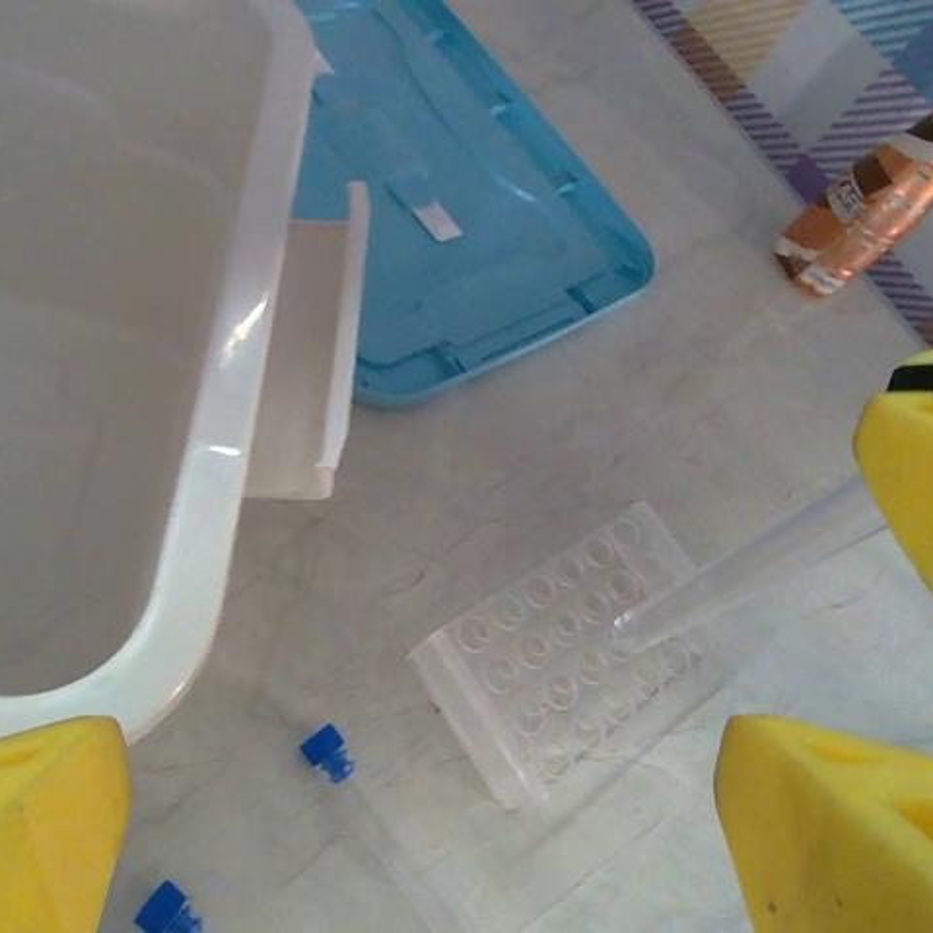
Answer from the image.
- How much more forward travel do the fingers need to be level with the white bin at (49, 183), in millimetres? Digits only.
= 242
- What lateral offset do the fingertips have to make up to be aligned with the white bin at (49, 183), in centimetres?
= 14.1 to the left
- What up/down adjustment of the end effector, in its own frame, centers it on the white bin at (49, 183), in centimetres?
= 4.3 up
